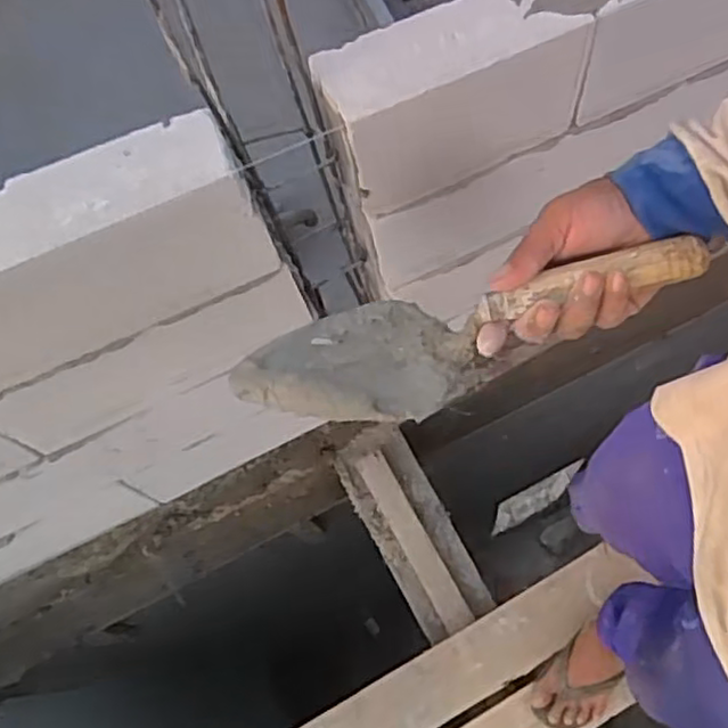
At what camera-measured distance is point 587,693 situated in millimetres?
1180

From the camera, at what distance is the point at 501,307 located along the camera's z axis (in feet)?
1.526

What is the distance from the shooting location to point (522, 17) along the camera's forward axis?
0.778m

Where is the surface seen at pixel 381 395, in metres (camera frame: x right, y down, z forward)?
(0.013, 0.019, 0.484)

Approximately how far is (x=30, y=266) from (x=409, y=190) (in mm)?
415

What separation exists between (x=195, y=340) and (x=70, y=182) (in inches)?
11.23

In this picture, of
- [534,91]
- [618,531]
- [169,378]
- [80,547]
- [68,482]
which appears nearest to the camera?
[618,531]

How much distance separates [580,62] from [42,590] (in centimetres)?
124.1

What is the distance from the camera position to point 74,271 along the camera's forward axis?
30.46 inches

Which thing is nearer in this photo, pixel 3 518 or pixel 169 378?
pixel 169 378

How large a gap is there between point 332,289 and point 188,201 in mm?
413

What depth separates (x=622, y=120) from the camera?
96.7 cm

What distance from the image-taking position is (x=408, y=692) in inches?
49.50

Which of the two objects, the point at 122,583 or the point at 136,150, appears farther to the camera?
the point at 122,583

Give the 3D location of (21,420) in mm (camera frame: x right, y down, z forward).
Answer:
(-402, 64, 988)

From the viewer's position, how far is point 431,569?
1.393m

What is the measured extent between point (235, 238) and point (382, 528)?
75.2 centimetres

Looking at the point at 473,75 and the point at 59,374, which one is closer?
the point at 473,75

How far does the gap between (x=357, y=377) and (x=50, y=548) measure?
106.9cm

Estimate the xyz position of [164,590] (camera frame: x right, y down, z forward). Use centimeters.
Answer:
(-41.2, 47.9, 174.0)

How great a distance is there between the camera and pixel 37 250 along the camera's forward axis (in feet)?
2.424

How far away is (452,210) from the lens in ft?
3.248

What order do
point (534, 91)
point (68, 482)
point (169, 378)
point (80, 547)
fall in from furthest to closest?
point (80, 547)
point (68, 482)
point (169, 378)
point (534, 91)
